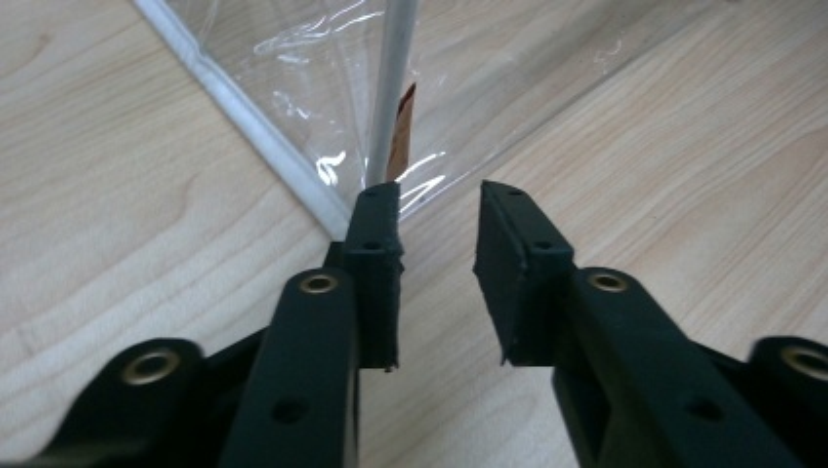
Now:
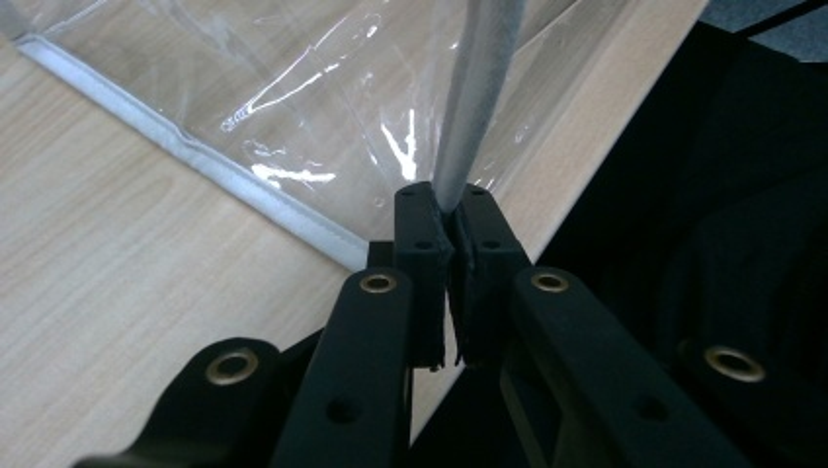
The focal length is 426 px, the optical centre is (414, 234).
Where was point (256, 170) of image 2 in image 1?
hidden
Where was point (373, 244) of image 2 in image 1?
on the gripper
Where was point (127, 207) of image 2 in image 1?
[488, 426]
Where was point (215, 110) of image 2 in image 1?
hidden
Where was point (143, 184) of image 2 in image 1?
[504, 397]
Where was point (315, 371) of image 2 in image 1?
on the gripper
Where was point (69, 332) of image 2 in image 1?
out of view
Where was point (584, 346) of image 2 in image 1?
on the gripper
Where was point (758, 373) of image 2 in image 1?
on the gripper
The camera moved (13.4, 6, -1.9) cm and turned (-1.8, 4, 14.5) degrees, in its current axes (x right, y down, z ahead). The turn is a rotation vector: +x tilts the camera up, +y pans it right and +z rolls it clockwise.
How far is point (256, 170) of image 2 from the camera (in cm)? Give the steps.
Match in image 1: hidden, so can't triangulate
Depth by eye ≈ 16.3 cm
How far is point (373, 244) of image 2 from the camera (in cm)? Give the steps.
Match in image 1: it moves with the camera, so can't triangulate
Depth by eye ≈ 10.0 cm
